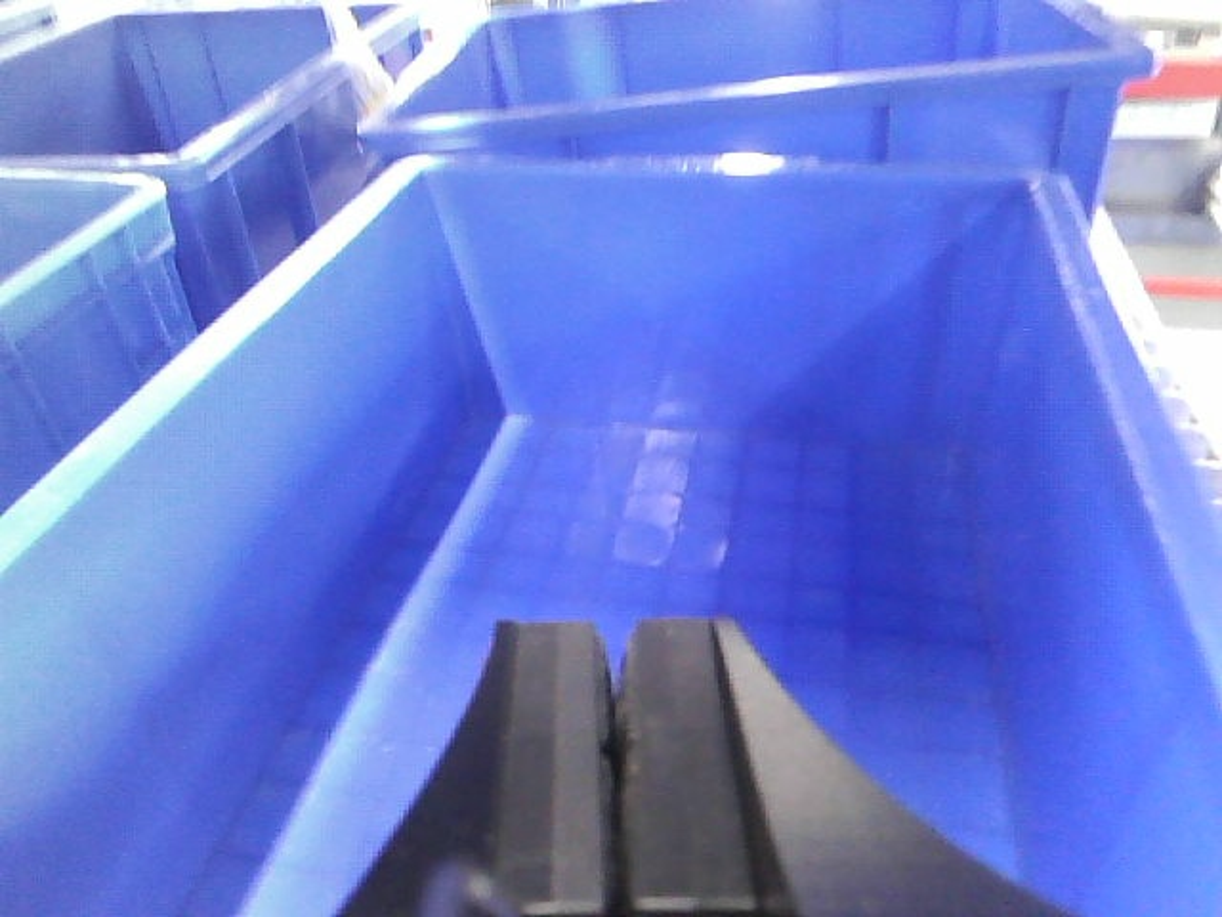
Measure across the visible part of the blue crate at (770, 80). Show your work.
True span ≈ 49.9 cm
Opposite edges: (428, 55), (1115, 107)
Span in the image = sqrt((1115 - 428)^2 + (107 - 55)^2) = 689 px
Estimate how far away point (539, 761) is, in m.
0.087
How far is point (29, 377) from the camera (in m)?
0.445
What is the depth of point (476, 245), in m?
0.559
